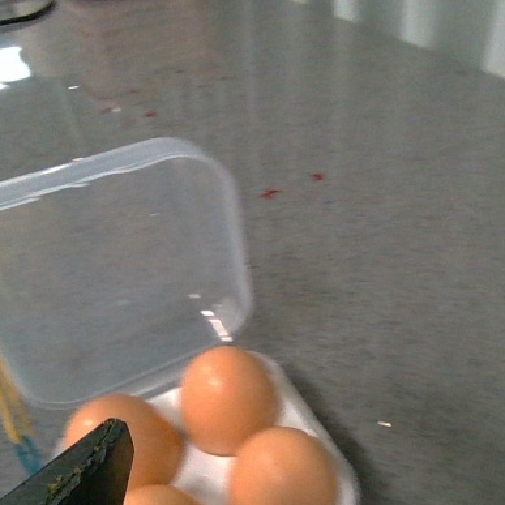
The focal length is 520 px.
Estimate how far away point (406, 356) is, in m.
0.288
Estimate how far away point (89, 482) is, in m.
0.083
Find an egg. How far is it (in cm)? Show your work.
Pixel: (283, 475)
Endpoints: (227, 490), (337, 490)
Size in the image = 337 - 227 = 110 px
Real size: about 3.9 cm
Distance from the camera = focal length * real size / size in the image = 520 * 3.9 / 110 = 18.4 cm
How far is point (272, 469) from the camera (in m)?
0.177
